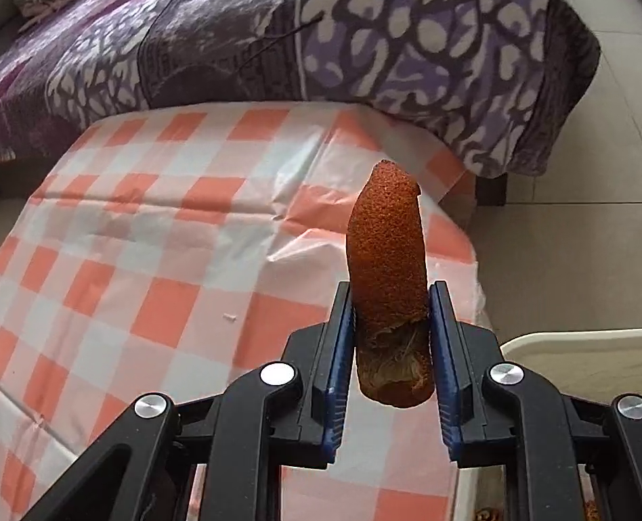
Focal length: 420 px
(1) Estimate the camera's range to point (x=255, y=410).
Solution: 7.2 cm.
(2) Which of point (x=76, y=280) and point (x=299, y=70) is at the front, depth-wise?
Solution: Point (x=76, y=280).
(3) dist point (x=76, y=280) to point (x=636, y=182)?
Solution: 79.4 cm.
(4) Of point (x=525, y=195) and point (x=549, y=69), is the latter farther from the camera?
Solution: No.
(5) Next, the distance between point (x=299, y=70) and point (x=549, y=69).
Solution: 28.5 cm.
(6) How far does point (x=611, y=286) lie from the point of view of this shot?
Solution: 46.8 cm.
